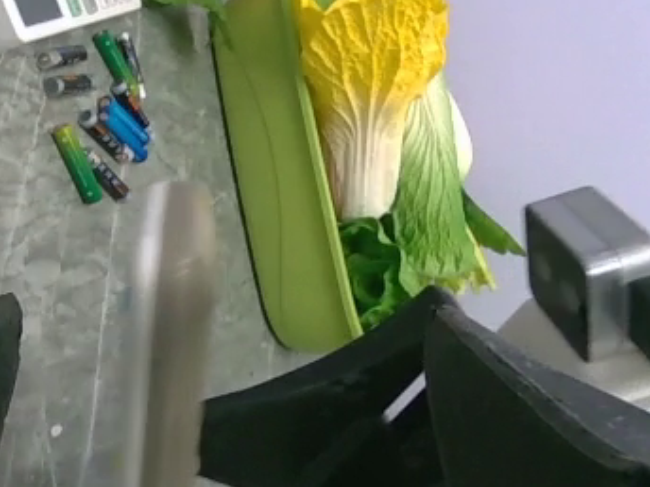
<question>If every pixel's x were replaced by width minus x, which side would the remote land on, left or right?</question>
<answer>right</answer>
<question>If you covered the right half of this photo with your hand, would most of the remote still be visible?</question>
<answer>yes</answer>
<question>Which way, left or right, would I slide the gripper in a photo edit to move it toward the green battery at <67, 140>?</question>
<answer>left</answer>
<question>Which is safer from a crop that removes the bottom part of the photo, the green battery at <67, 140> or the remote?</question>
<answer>the remote</answer>
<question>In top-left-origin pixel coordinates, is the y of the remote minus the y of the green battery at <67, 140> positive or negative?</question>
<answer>negative</answer>
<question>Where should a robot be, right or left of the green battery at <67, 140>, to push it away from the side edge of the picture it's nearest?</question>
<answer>left</answer>
